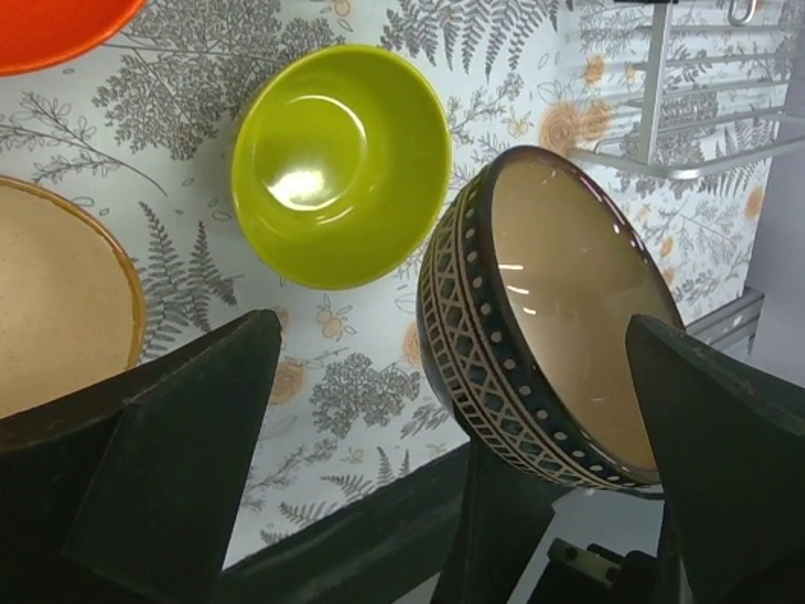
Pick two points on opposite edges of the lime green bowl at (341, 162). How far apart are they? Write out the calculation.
Physical size: about 11.1 cm
Opposite edges: (341, 46), (341, 288)
Size in pixels = 288 - 46 = 242 px
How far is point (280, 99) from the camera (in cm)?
28.3
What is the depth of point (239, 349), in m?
0.12
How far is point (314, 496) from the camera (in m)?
0.39
